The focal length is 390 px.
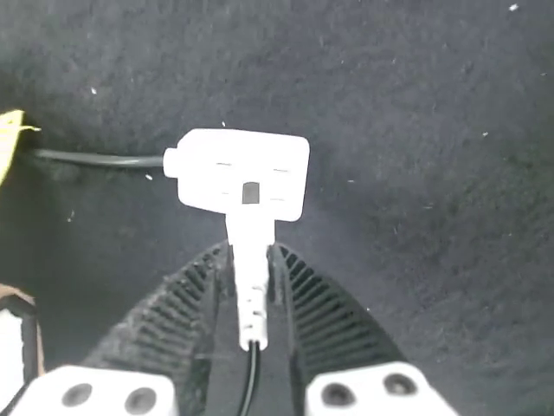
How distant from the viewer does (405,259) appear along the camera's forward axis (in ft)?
0.58

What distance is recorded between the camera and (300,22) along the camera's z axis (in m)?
0.14

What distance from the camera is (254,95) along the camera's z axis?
0.498 feet

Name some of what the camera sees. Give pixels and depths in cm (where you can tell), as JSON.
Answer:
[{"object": "socket block", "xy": [242, 172], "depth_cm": 14.4}, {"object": "plug", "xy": [251, 290], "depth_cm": 12.6}, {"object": "black cord", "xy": [95, 158]}]

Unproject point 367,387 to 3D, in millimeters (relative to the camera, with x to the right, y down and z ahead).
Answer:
(18, 35, 74)

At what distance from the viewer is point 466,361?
196 mm

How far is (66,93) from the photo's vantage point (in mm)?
154

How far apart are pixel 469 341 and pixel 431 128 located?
0.11 meters

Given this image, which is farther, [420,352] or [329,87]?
[420,352]

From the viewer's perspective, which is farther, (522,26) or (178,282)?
(522,26)

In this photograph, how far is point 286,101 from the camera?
6.00 inches

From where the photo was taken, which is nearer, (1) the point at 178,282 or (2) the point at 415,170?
(1) the point at 178,282

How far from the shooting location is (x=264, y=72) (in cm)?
14.9

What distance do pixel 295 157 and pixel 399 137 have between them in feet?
0.15

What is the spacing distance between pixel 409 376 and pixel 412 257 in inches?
4.13

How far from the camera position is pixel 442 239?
17.1 cm

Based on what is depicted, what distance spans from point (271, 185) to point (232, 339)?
9.3 cm

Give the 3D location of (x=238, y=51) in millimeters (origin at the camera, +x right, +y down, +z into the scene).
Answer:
(-12, -56, 146)
